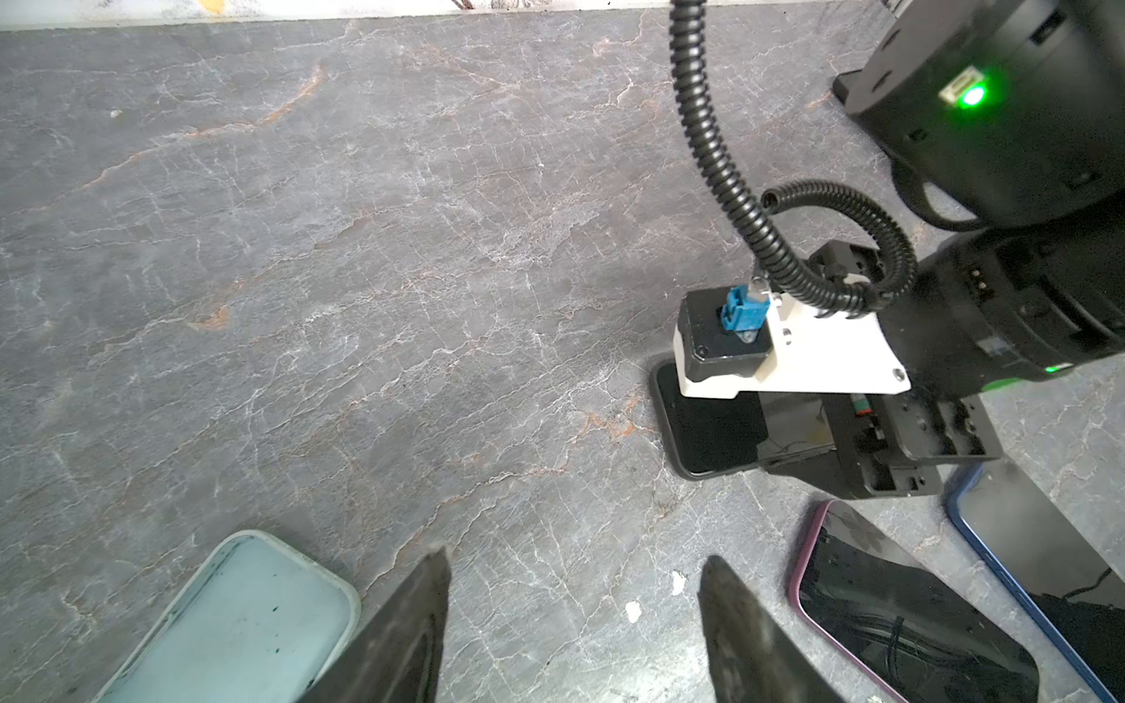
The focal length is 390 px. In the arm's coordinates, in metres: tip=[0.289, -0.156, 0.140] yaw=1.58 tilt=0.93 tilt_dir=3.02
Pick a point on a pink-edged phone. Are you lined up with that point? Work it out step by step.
Pink-edged phone: at (912, 633)
Going straight down, the gripper lands at: (529, 560)
Offset right in the picture ~ 0.223 m
Offset up in the picture ~ -0.038 m
Picture right, in the arm's axes = (cos(yaw), sin(yaw)) = (cos(1.58), sin(1.58)) = (-0.009, 1.000)
Picture up, in the arm's axes = (-sin(yaw), cos(yaw)) = (-1.000, -0.009)
Move = offset right * picture right + offset up * picture up = 0.223 * (-0.009, 1.000) + (-0.038) * (-1.000, -0.009) = (0.036, 0.223) m
Goal = tip + move = (0.289, -0.156) + (0.036, 0.223) = (0.325, 0.067) m
Length of the move = sqrt(0.036**2 + 0.223**2) = 0.226 m
Lined up (within 0.02 m)? 0.226 >= 0.02, so no
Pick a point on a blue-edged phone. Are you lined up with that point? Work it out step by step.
Blue-edged phone: at (998, 531)
Going straight down, the gripper lands at: (529, 560)
Offset right in the picture ~ 0.310 m
Offset up in the picture ~ 0.013 m
Picture right, in the arm's axes = (cos(yaw), sin(yaw)) = (cos(1.58), sin(1.58)) = (-0.009, 1.000)
Picture up, in the arm's axes = (-sin(yaw), cos(yaw)) = (-1.000, -0.009)
Move = offset right * picture right + offset up * picture up = 0.310 * (-0.009, 1.000) + 0.013 * (-1.000, -0.009) = (-0.016, 0.310) m
Goal = tip + move = (0.289, -0.156) + (-0.016, 0.310) = (0.273, 0.154) m
Length of the move = sqrt((-0.016)**2 + 0.310**2) = 0.310 m
Lined up (within 0.02 m)? 0.310 >= 0.02, so no
